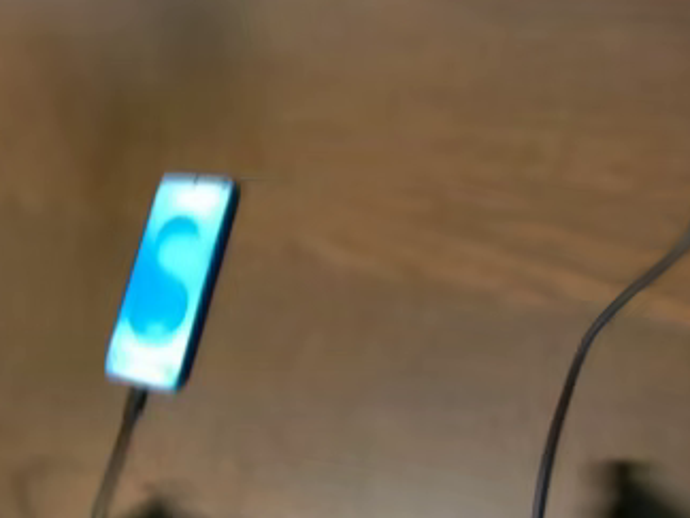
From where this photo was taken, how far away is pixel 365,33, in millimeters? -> Approximately 533 millimeters
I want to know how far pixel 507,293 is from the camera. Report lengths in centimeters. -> Approximately 42.6 centimeters
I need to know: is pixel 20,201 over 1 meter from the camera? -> No
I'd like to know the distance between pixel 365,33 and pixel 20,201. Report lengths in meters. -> Approximately 0.343 meters
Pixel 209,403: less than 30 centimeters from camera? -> No
